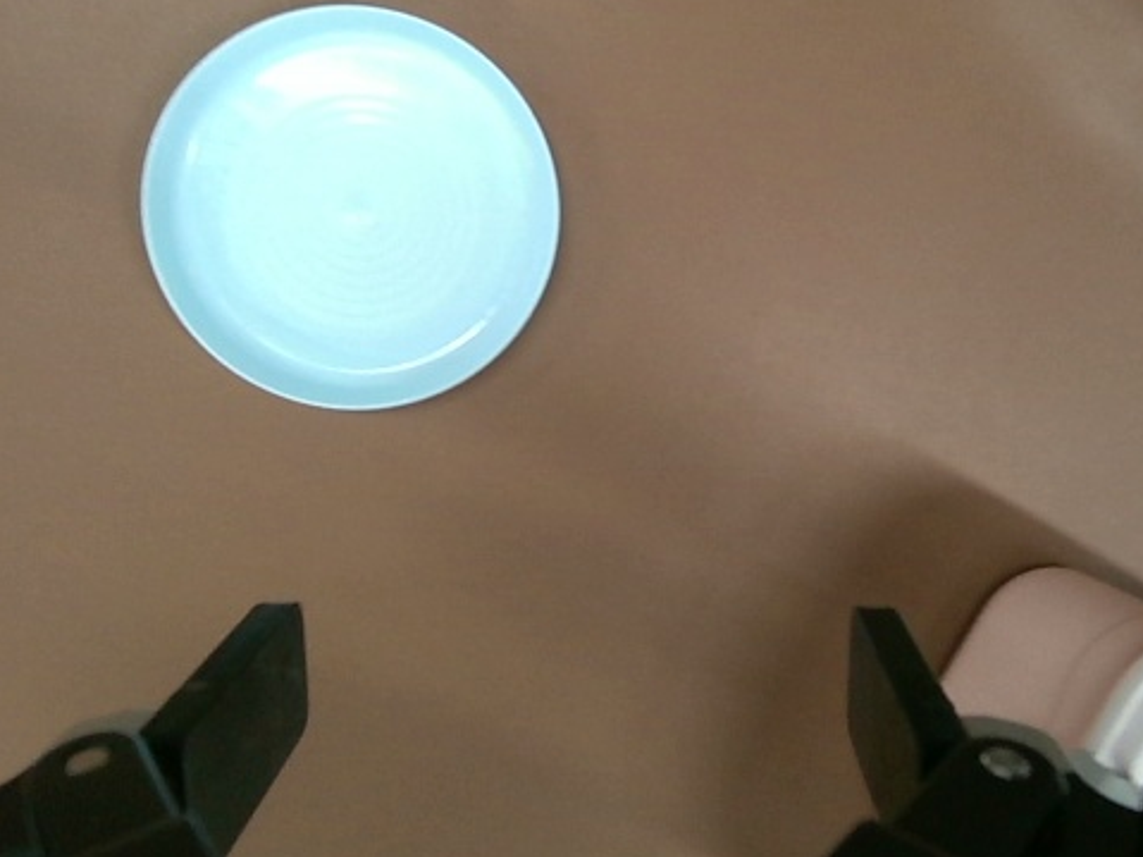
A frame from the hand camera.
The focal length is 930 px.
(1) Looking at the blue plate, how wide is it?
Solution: 7.4 in.
